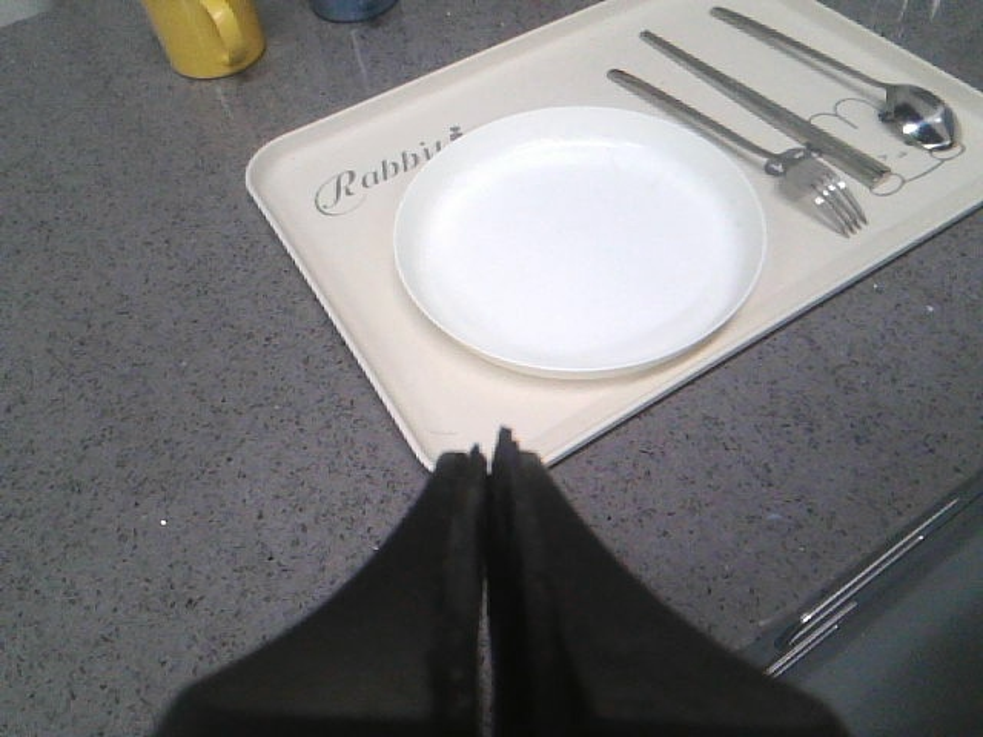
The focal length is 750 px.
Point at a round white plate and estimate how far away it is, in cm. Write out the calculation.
Location: (578, 241)
Edge pixels: (395, 242), (764, 242)
Size in the image = 764 - 395 = 369 px
Physical size: about 18.1 cm
Distance = focal length * physical size / size in the image = 750 * 18.1 / 369 = 36.8 cm
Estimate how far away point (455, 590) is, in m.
0.079
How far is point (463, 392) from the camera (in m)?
0.343
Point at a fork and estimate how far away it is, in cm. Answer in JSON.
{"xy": [810, 177], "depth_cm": 39.4}
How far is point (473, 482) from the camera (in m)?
0.108
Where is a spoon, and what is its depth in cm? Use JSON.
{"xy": [919, 115], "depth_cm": 42.6}
